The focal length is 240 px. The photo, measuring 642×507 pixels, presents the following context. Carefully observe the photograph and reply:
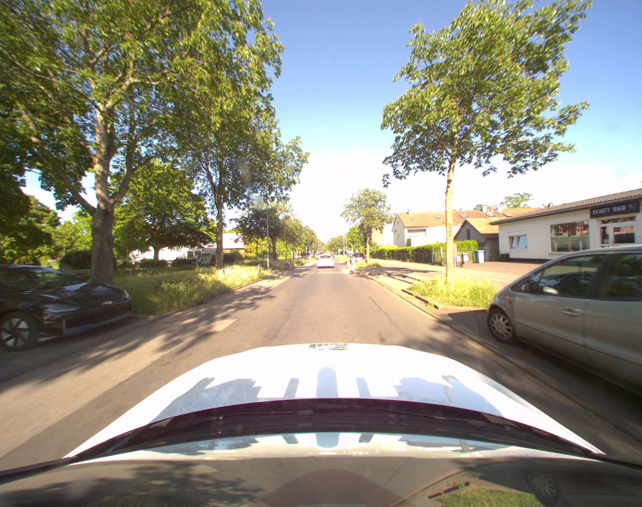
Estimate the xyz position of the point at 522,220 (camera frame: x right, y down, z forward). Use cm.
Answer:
(1472, -232, 1791)

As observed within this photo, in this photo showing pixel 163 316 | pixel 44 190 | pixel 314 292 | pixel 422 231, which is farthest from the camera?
pixel 422 231

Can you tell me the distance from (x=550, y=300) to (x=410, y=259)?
26773mm

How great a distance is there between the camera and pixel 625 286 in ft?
7.99

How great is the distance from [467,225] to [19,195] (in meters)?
31.4

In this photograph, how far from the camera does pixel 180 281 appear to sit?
343 inches

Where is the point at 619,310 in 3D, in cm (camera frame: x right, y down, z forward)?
(282, 55, 230)

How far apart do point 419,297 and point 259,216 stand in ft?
69.4

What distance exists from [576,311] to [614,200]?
1480cm

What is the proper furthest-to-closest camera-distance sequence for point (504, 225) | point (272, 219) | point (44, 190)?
point (272, 219) → point (504, 225) → point (44, 190)

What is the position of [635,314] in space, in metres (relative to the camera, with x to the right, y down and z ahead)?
(2.79, 0.55, 2.16)

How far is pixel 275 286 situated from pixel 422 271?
9.66 metres

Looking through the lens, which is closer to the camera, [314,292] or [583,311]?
[583,311]

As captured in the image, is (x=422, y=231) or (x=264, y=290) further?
(x=422, y=231)

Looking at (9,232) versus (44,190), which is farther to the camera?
(44,190)

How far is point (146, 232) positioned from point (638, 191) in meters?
34.3

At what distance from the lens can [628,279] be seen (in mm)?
2433

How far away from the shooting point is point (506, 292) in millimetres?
3906

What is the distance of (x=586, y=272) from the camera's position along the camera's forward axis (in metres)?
2.71

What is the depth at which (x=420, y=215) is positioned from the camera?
153ft

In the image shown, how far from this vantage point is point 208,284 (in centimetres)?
903

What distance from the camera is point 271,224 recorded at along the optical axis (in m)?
24.6

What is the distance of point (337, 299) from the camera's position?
7932 millimetres
